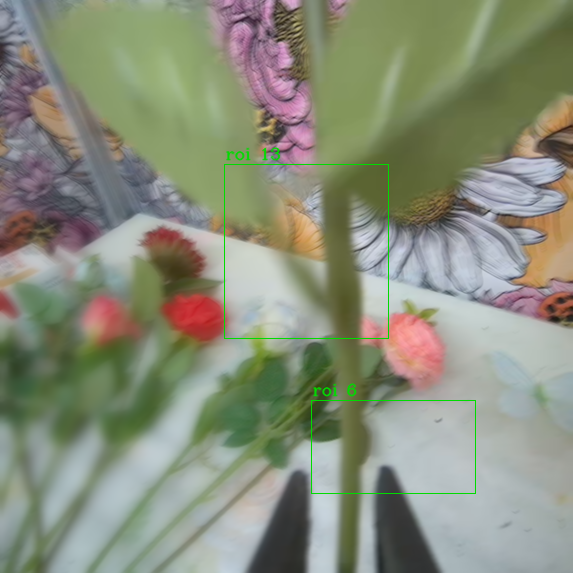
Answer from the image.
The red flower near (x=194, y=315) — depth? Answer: Around 463 millimetres.
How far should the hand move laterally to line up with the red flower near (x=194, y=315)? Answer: Left: 183 millimetres.
